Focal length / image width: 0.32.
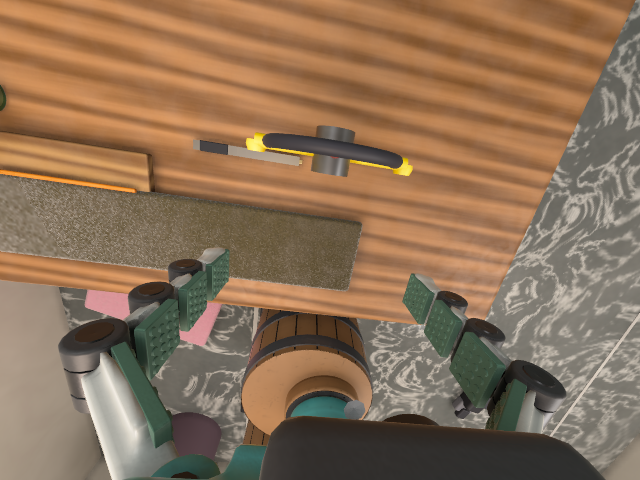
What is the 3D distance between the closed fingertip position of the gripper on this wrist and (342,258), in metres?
0.352

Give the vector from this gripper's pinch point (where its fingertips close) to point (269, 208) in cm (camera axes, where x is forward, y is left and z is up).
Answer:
(33.1, 10.7, 9.1)

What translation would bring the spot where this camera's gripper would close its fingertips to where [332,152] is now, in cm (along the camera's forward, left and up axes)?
(7.3, -1.2, 10.9)

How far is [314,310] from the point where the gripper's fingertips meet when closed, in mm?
449

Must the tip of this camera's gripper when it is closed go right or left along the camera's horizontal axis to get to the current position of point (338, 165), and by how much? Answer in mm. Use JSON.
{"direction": "right", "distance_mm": 23}

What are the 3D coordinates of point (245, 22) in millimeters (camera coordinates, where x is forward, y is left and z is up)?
(375, 124, 361)

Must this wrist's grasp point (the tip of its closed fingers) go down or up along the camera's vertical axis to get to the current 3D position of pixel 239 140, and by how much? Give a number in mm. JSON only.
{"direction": "up", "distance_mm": 215}

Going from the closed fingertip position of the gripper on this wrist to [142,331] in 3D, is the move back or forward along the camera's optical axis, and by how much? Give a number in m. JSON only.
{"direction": "back", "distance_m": 0.076}

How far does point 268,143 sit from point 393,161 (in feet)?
0.462

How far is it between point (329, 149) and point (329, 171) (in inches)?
2.78

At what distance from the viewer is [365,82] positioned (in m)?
0.409

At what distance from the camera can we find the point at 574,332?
5.037ft

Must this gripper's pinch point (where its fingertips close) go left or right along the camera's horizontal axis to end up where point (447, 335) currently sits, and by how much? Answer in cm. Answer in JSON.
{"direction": "right", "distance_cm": 6.1}

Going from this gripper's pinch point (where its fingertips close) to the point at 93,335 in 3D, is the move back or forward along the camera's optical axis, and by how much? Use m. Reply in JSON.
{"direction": "back", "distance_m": 0.082}

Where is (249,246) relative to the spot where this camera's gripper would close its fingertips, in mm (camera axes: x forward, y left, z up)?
(331, 150, 10)

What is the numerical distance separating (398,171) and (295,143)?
0.527 feet

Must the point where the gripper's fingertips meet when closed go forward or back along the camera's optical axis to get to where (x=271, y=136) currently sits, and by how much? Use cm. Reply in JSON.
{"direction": "forward", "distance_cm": 10.0}

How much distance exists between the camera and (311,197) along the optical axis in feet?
1.556

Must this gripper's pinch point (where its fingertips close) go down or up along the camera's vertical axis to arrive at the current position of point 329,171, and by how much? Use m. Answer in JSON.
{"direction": "up", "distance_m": 0.112}

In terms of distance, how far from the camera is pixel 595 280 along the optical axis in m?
1.402
